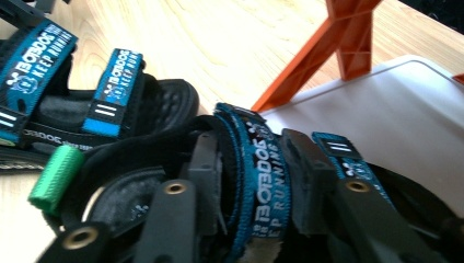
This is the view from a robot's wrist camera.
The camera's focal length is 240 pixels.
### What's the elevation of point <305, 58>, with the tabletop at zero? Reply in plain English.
Its height is 5.8 centimetres.

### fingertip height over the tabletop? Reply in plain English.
I'd estimate 7.2 centimetres.

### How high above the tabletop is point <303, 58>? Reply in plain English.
Its height is 5.9 centimetres.

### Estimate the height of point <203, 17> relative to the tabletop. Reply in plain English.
It's 0.0 centimetres up.

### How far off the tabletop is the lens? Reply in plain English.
The camera is at 16.5 centimetres.

